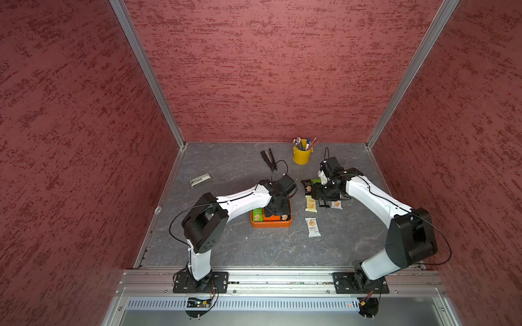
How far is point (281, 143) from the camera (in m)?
1.240
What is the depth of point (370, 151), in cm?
127.2
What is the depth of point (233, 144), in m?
1.234
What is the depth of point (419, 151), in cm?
87.3
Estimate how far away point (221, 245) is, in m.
0.845
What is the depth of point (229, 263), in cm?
80.3
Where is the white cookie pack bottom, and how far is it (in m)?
(314, 231), 0.876 m
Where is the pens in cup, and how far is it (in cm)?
(306, 144), 109.4 cm
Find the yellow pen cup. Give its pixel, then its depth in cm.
(302, 157), 110.9 cm
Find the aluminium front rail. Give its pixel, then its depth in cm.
(242, 282), 76.7 cm
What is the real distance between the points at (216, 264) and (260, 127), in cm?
74.8
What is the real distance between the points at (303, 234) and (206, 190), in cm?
52.5
